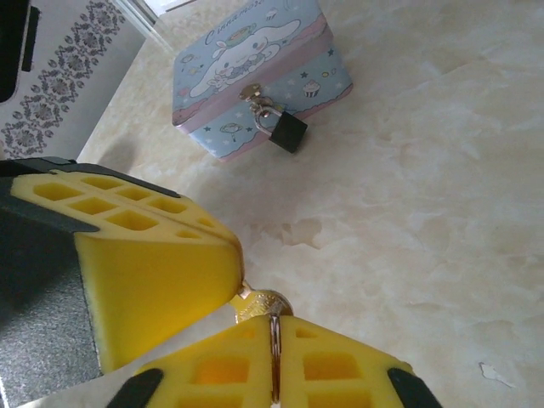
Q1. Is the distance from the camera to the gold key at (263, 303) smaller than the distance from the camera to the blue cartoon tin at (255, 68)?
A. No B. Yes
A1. B

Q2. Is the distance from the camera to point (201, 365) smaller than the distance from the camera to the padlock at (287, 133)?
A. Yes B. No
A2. A

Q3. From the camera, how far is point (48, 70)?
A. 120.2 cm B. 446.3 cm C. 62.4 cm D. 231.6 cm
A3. C

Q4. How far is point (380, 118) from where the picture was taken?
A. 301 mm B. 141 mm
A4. A

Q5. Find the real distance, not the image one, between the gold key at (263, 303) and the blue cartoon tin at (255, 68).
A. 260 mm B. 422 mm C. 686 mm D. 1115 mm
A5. A

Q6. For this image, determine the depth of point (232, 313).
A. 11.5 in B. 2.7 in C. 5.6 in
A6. A

